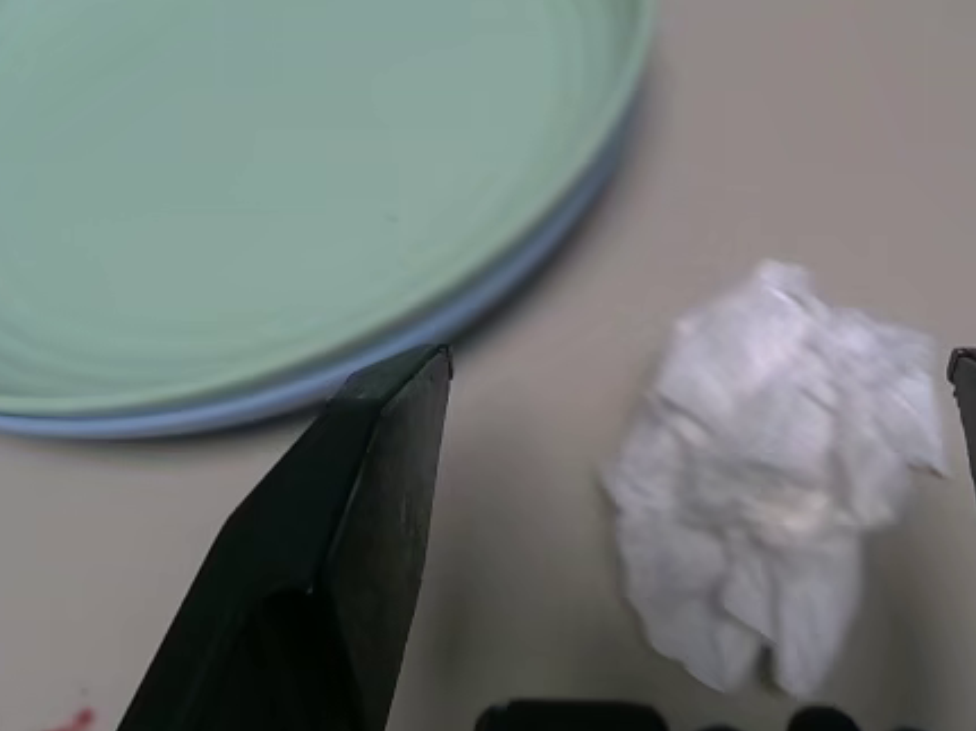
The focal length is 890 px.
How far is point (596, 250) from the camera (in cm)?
19.9
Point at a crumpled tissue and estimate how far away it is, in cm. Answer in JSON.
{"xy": [786, 485], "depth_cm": 14.6}
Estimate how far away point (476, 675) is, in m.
0.147
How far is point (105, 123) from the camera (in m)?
0.211
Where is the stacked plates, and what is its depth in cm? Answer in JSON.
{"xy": [234, 136], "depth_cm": 20.7}
